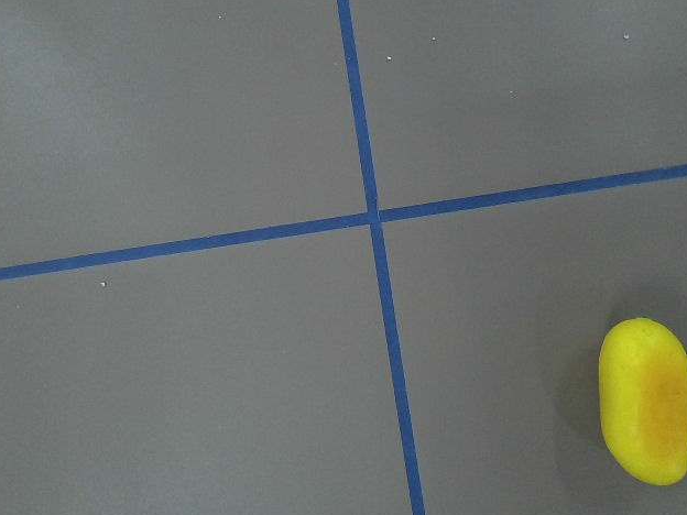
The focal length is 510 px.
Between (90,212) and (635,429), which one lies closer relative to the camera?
(635,429)

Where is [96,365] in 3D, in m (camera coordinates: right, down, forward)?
(-0.210, 0.092, 0.433)

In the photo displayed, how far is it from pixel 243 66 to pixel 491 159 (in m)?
0.221

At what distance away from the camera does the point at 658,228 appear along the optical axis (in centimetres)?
41.2

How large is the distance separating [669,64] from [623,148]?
0.255ft

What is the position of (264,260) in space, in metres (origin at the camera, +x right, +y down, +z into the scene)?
(-0.066, 0.002, 0.428)

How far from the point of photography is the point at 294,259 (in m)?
0.427

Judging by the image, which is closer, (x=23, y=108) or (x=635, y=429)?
(x=635, y=429)

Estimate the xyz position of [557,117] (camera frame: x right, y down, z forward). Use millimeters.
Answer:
(175, -115, 418)

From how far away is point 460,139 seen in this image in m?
0.422

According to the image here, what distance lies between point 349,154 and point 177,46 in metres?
0.174

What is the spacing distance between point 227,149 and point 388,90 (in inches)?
5.64

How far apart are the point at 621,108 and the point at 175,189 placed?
374 millimetres

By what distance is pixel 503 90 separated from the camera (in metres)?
0.421

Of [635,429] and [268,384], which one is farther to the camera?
[268,384]

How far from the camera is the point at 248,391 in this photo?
1.398ft

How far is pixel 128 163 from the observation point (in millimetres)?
436

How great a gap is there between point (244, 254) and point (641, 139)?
337 mm

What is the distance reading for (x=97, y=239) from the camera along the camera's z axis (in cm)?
43.6

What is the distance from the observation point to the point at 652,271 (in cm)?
41.2

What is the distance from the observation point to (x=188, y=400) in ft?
1.406
